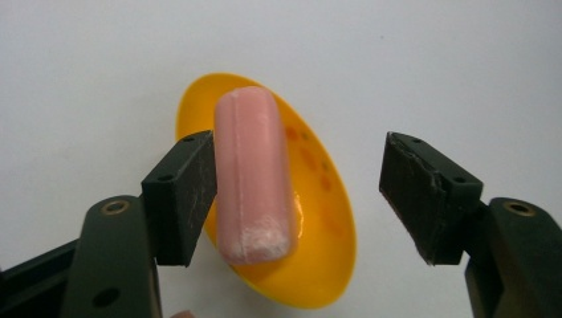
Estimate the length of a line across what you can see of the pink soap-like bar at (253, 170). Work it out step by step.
True size ~ 7.7 cm
Edges: (250, 86), (257, 262)
Size in pixels = sqrt((257 - 250)**2 + (262 - 86)**2) = 176 px
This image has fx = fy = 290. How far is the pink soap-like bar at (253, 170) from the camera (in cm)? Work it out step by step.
Depth = focal length * true size / size in pixels = 290 * 7.7 / 176 = 12.7 cm
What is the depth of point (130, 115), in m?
0.192
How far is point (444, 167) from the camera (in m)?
0.081
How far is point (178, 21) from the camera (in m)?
0.233
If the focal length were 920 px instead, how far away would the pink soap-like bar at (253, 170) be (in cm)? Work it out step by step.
Depth = focal length * true size / size in pixels = 920 * 7.7 / 176 = 40.2 cm
